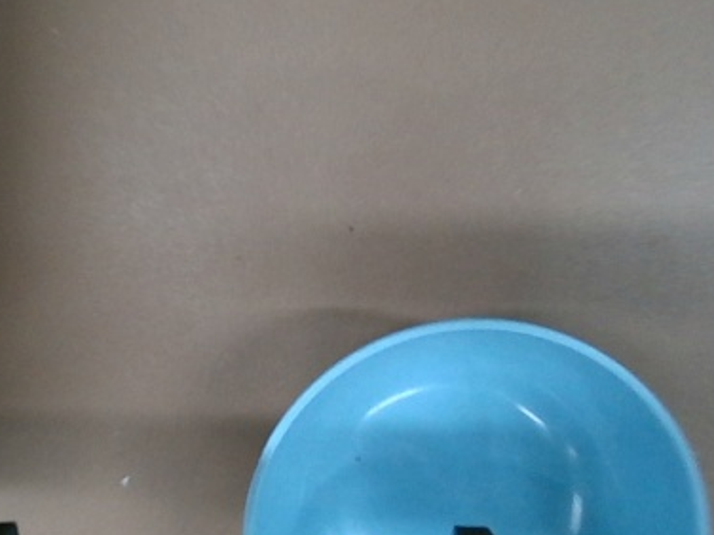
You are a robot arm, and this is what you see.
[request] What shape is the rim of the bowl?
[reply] The rim of the bowl is round.
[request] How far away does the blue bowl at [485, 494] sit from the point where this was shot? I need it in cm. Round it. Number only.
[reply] 26
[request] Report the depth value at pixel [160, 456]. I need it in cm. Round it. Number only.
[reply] 27
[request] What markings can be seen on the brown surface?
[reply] A few tiny specks
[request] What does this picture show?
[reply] A blue bowl, partly cut off by the bottom of the photo, sits on a plain brown surface, with small dark tips showing at the bottom edge.
